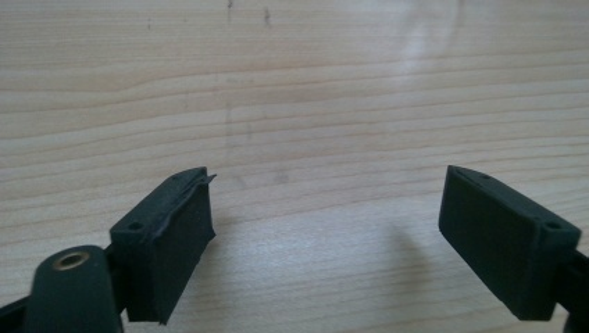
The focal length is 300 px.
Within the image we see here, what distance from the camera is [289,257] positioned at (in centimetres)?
11.0

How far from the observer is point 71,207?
0.370 feet

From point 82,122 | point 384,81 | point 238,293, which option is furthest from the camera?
point 384,81

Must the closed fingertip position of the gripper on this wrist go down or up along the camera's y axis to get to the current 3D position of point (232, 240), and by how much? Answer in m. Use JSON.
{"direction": "down", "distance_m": 0.021}

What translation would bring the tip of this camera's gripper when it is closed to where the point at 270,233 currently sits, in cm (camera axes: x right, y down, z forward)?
(-1.9, 1.9, 0.1)

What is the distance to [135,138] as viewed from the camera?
5.06 inches

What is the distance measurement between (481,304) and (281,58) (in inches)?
5.38

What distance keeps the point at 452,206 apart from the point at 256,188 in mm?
70

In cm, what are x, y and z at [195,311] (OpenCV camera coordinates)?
(-3.3, 4.8, 9.9)

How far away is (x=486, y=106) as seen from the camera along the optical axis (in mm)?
147

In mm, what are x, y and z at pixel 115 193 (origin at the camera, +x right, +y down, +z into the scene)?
(-69, 11, 116)

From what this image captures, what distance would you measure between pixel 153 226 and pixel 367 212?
8.2 centimetres

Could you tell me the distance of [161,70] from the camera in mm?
147

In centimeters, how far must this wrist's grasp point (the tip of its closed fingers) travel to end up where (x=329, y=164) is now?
1.8

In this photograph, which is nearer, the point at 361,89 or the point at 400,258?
the point at 400,258

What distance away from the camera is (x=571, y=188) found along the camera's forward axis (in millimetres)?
130

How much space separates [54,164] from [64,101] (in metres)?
0.032

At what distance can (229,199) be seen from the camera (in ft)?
0.388

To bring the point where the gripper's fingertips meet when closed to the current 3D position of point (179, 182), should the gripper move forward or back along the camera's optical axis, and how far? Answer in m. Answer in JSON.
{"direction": "back", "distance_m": 0.032}

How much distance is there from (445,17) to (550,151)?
0.096 m

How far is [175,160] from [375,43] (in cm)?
12.0

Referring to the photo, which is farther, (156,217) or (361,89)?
(361,89)

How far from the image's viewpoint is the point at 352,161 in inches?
5.10

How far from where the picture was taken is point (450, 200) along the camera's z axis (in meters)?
0.089

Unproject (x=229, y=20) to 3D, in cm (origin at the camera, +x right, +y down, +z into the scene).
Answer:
(-3.5, -8.1, 16.7)

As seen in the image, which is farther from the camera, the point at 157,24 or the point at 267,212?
the point at 157,24

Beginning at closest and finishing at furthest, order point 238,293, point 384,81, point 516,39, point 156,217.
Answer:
point 156,217 < point 238,293 < point 384,81 < point 516,39
